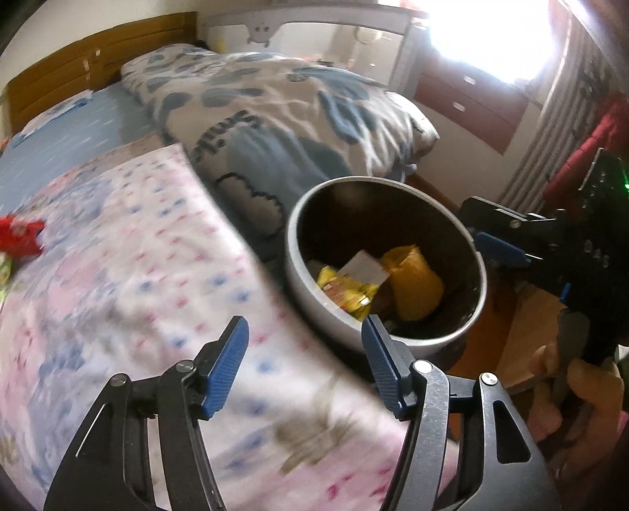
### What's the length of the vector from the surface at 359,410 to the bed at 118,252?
Looks like 233 millimeters.

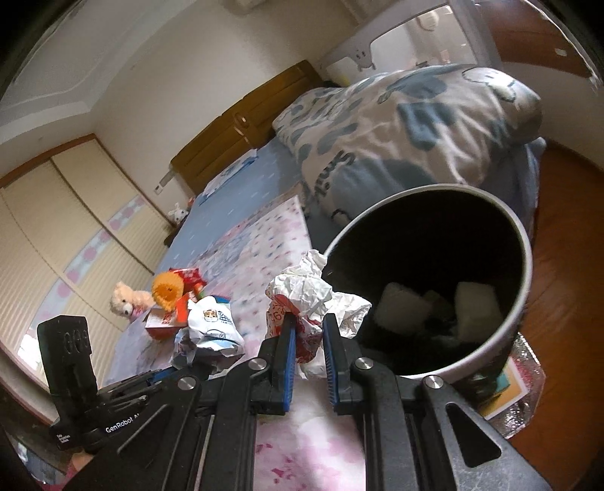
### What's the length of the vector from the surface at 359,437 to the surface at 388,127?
Looks like 478 millimeters.

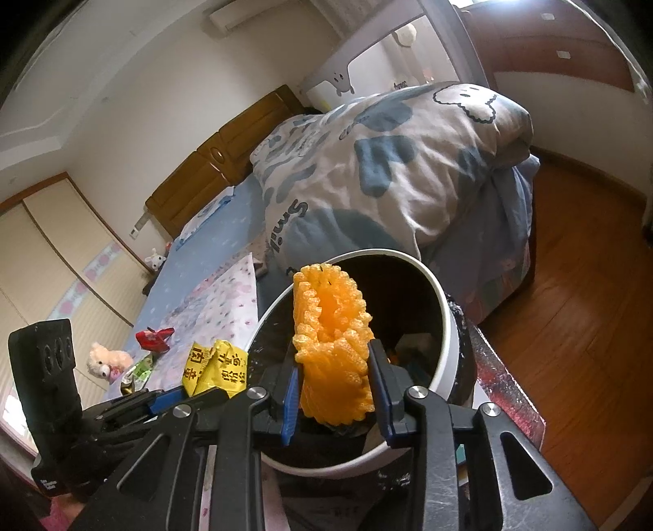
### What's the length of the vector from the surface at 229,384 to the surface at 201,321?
Looks like 281 millimeters.

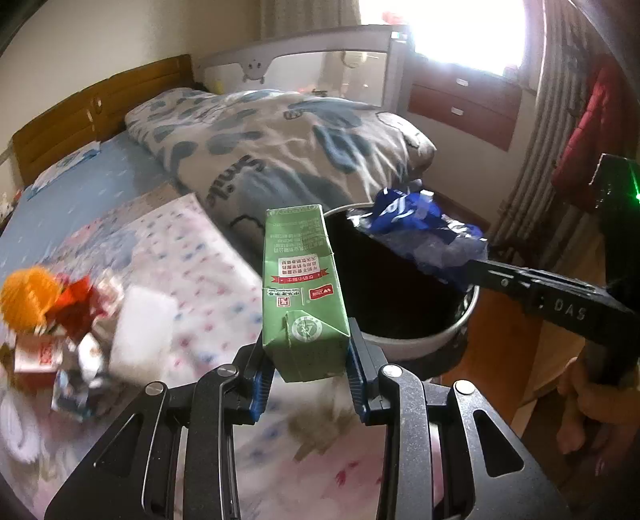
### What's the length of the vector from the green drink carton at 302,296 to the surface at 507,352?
Looks like 1141 millimeters.

